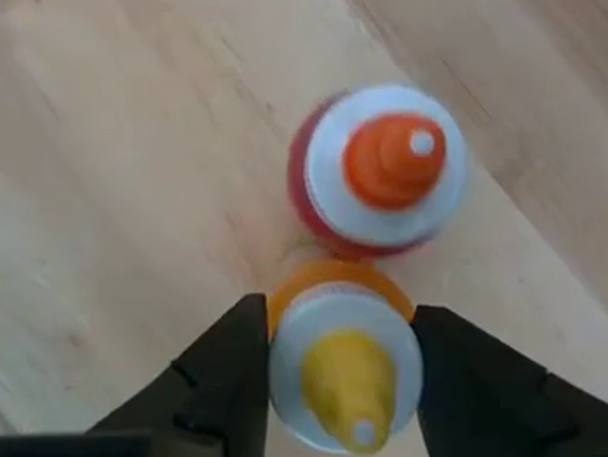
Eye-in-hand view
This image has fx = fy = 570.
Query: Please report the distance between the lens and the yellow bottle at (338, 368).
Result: ~8.5 cm
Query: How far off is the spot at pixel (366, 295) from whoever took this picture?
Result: ~9.7 cm
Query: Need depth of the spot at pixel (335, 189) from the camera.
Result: ~9.3 cm
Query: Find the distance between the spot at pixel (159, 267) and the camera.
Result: ~18.9 cm
